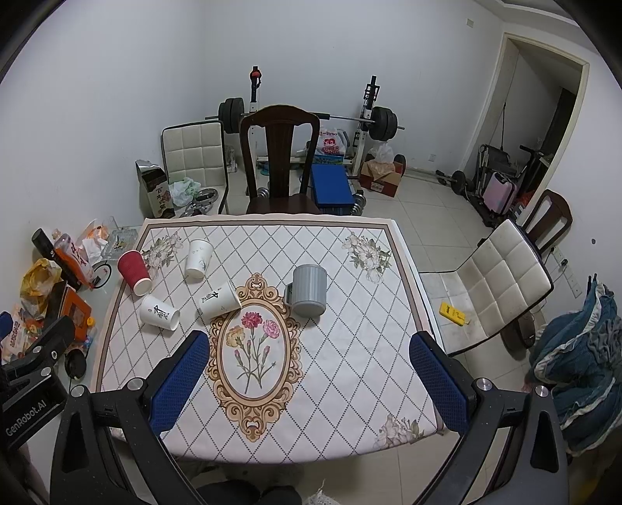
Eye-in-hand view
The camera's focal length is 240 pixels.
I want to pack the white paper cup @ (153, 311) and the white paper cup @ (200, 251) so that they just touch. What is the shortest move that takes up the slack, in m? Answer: 0.105
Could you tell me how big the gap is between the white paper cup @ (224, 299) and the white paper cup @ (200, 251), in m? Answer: 0.082
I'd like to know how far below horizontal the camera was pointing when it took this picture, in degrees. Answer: 49
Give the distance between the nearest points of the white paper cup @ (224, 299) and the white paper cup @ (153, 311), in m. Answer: 0.056
